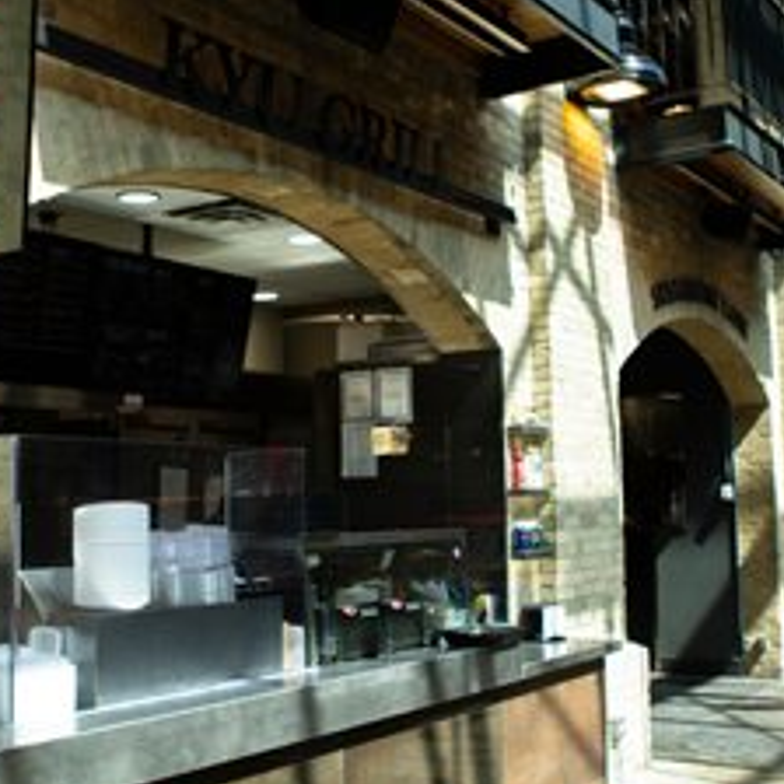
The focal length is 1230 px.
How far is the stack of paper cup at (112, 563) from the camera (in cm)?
423.0
